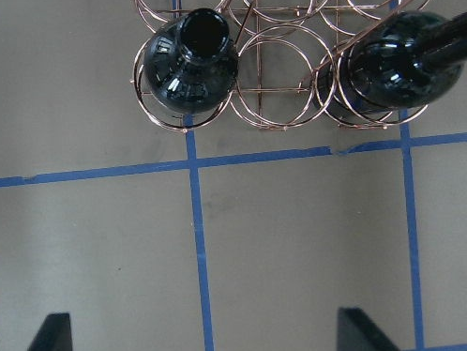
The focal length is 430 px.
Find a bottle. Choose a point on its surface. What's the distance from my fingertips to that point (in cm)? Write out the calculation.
Where the fingertips would meet: pixel (201, 319), depth: about 16.0 cm
Bottle: pixel (405, 65), depth: about 30.2 cm
Forward = object depth - fingertip depth = 30.2 - 16.0 = 14.2 cm
Right of the fingertips: about 15.2 cm
Down from the fingertips: about -12.4 cm
Total distance = sqrt(forward^2 + right^2 + down^2) = sqrt(14.2^2 + 15.2^2 + (-12.4)^2) = 24.2 cm
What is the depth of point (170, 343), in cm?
48.4
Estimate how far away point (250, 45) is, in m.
0.459
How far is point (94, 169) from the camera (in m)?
0.477
